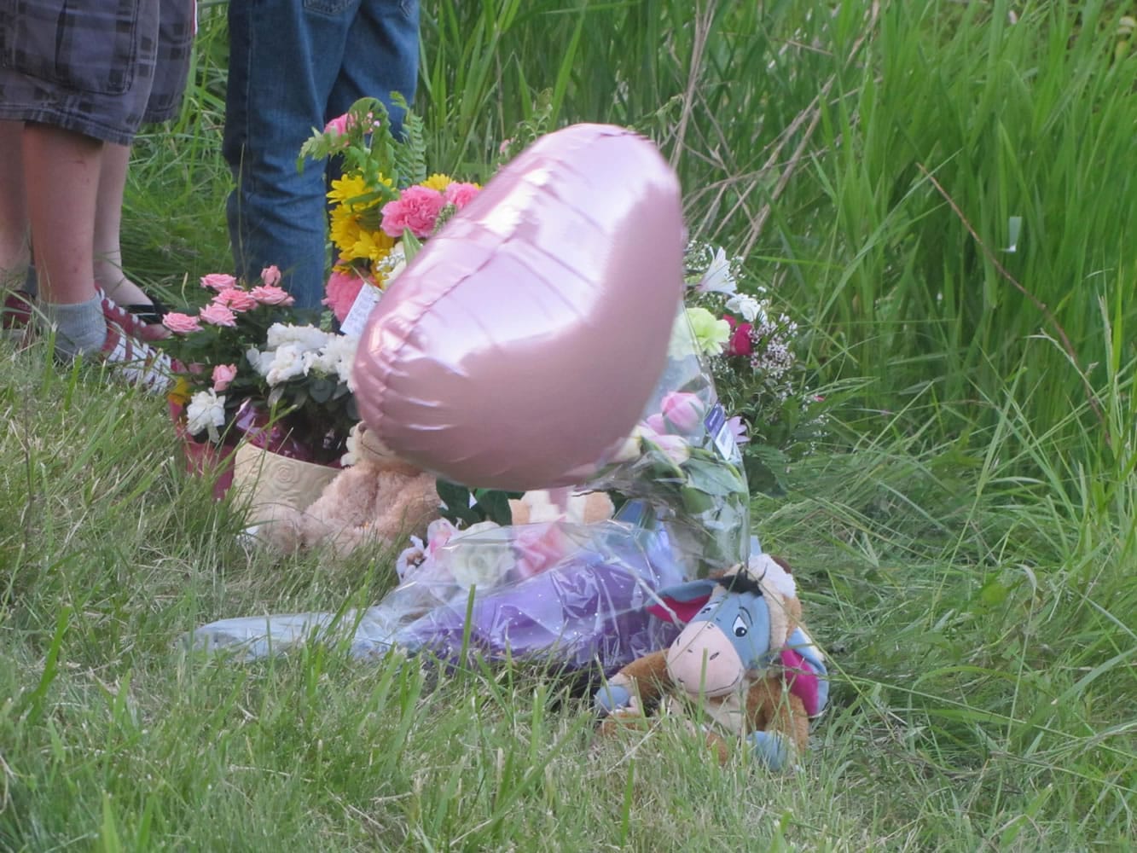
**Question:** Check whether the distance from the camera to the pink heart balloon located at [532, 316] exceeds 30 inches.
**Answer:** yes

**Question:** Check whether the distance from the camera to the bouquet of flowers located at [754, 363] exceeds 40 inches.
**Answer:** yes

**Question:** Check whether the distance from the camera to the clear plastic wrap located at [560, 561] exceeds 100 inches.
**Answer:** no

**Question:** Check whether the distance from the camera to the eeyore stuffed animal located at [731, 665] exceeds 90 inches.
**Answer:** no

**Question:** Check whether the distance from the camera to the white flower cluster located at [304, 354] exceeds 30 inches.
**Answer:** yes

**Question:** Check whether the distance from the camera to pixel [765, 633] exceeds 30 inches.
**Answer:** yes

